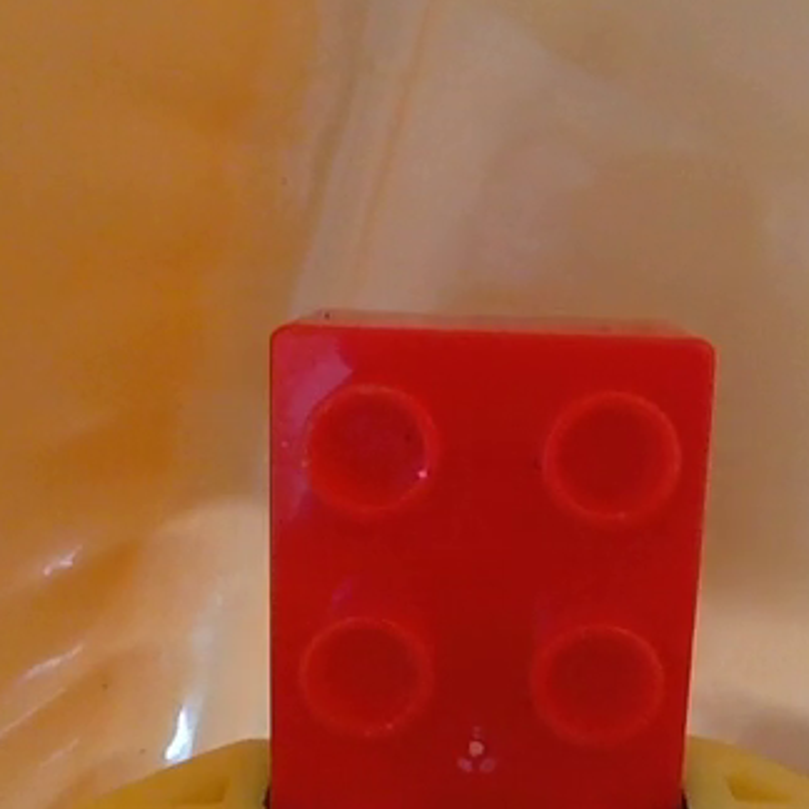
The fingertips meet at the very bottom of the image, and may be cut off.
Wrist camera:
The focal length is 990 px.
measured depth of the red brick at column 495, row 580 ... 69 mm.
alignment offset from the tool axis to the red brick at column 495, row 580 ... Right: 2 mm / up: 32 mm.
